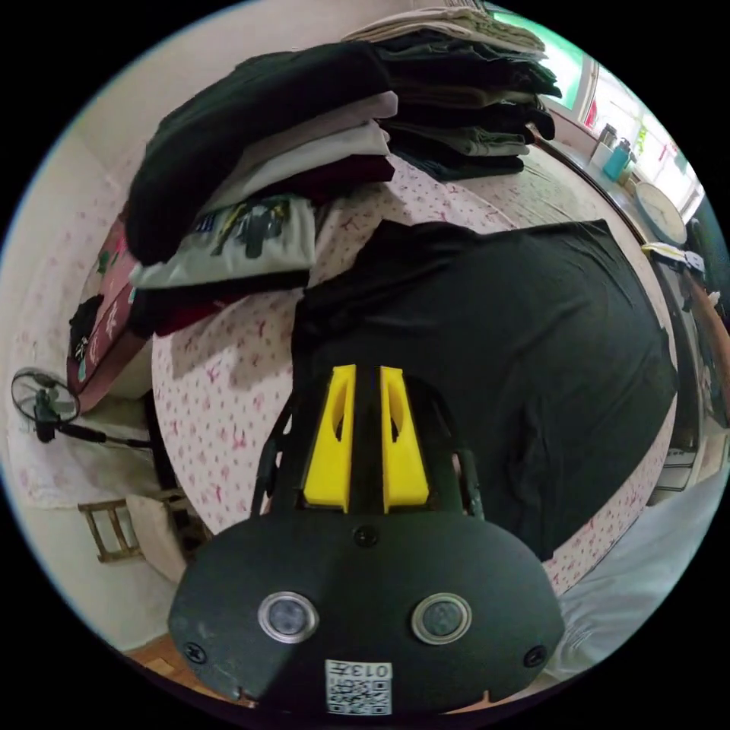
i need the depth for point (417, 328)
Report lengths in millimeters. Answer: 231 millimeters.
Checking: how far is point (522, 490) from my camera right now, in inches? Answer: 6.9 inches.
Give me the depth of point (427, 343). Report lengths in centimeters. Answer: 22.7 centimeters.
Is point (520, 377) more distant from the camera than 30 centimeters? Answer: No.
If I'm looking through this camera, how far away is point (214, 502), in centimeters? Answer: 21.7 centimeters.
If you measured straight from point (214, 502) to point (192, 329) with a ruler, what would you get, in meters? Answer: 0.267 meters.
